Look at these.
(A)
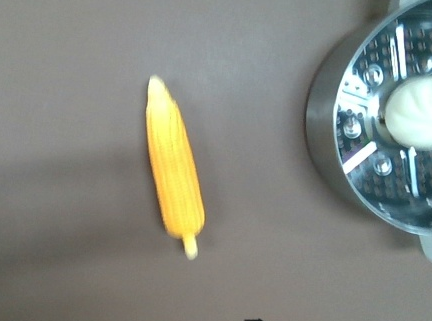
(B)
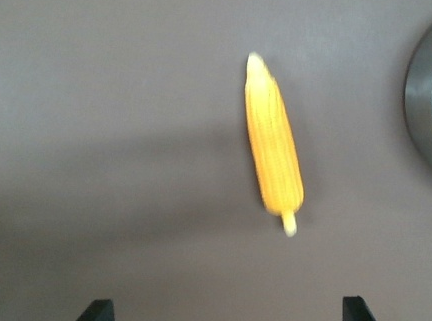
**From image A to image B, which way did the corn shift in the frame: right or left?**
Right.

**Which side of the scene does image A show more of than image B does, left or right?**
Right.

